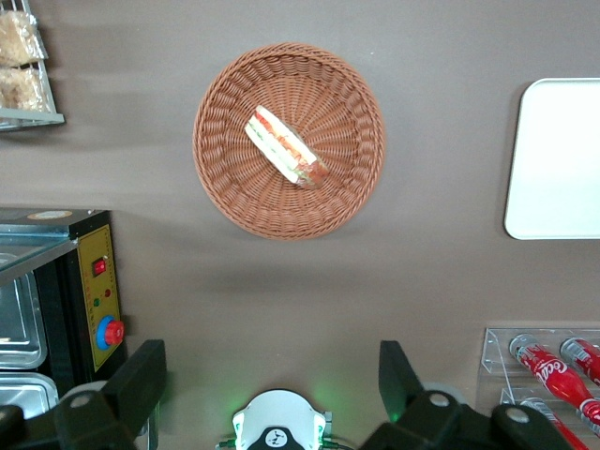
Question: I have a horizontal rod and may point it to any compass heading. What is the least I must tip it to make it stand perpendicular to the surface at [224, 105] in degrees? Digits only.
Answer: 32

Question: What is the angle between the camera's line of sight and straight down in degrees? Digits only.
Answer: 14

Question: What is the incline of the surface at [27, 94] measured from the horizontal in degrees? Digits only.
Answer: 9

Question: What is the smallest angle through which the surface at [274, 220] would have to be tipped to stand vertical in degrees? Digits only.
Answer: 40

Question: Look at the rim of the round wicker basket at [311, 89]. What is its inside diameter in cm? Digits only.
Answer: 27.4

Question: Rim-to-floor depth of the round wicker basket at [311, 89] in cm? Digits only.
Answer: 4.4

